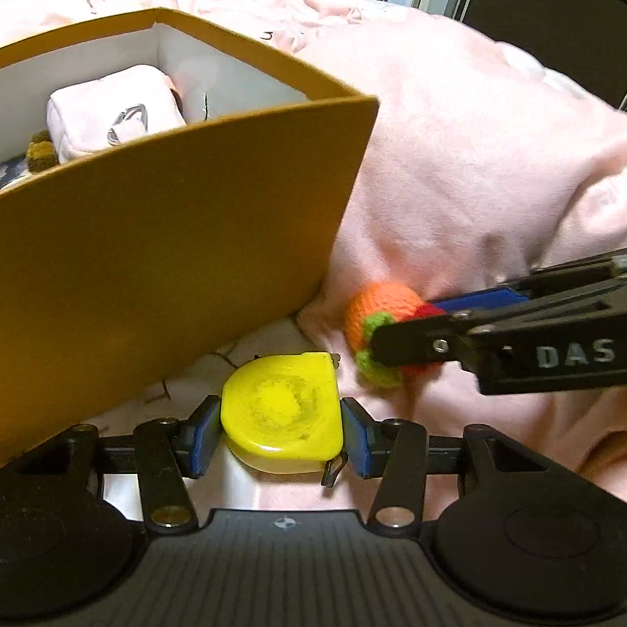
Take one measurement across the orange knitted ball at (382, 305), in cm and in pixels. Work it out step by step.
Real size ≈ 4.1 cm
Opposite edges: (345, 330), (409, 288)
Size in pixels = √((409 − 345)² + (330 − 288)²) = 77 px
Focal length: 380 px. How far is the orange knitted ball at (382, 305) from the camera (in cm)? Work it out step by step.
Distance = focal length × real size ÷ size in pixels = 380 × 4.1 ÷ 77 = 20.2 cm
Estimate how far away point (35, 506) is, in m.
0.052
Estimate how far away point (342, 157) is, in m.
0.139
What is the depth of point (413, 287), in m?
0.196
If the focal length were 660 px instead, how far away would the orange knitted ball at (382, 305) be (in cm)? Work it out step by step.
Distance = focal length × real size ÷ size in pixels = 660 × 4.1 ÷ 77 = 35.1 cm
